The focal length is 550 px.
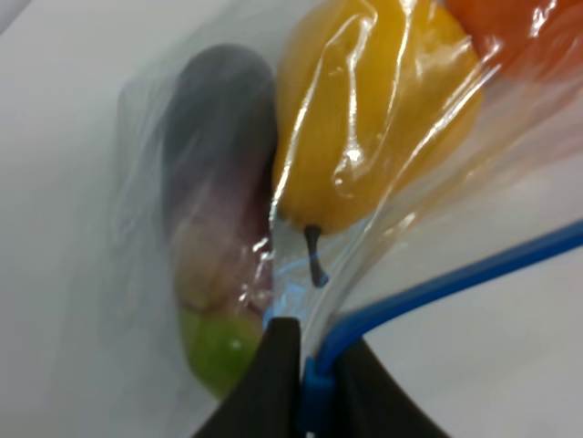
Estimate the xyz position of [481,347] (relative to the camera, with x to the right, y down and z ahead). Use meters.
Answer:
(0.070, 0.047, 0.210)

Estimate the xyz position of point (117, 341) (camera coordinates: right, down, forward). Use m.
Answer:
(-0.073, 0.049, 0.229)

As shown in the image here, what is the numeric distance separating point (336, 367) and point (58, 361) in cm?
17.0

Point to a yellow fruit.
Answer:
(373, 119)

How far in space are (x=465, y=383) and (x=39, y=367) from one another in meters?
0.171

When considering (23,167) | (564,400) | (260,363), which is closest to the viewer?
(260,363)

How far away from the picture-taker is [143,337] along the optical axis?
0.227 meters

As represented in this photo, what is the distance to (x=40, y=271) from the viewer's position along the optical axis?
246 mm

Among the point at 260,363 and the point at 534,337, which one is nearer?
the point at 260,363

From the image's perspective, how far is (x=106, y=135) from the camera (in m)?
0.264

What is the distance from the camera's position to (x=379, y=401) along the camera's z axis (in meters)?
0.087

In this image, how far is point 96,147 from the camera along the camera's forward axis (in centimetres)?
26.4

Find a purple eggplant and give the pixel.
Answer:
[219, 202]

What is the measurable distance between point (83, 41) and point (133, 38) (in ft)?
0.095

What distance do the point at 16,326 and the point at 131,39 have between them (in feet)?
0.485

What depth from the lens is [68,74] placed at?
284 mm

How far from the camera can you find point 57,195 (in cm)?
25.8

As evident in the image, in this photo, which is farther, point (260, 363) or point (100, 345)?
point (100, 345)

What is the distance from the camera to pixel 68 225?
251 mm
